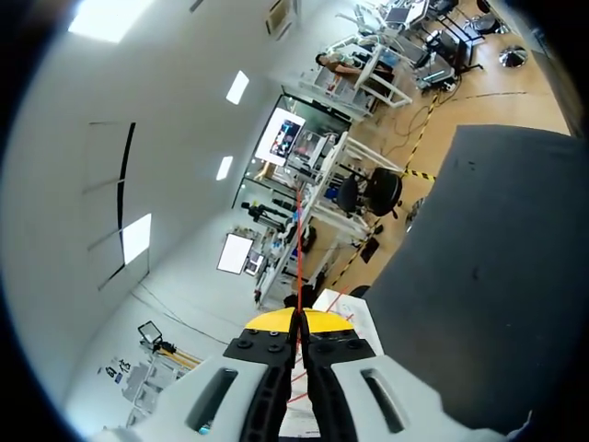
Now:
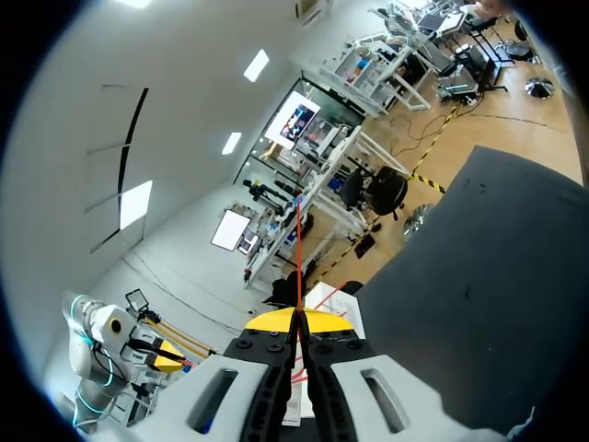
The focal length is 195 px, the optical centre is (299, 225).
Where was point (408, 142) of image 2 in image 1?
[396, 139]
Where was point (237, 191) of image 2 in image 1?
[237, 215]
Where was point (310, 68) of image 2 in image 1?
[290, 83]
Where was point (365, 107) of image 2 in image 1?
[350, 112]
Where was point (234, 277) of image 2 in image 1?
[244, 299]
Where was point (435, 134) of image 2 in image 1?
[421, 127]
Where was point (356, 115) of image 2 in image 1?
[342, 122]
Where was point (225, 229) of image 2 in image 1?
[229, 253]
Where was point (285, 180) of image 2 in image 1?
[283, 198]
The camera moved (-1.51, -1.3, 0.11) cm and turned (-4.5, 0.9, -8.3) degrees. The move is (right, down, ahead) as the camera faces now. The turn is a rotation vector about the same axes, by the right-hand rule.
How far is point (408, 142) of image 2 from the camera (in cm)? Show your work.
Same point in image 1: (396, 139)
Lens distortion: too large to triangulate
Depth ~ 206.8 cm
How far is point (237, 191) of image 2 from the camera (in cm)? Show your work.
Same point in image 1: (237, 215)
Lens distortion: small
With the camera's turn undone = (237, 215) rotated by (4.5, -0.9, 8.3) degrees = (236, 190)
Disparity in x = 236 - 237 = -1 px, too small to triangulate
Depth ~ 582.4 cm
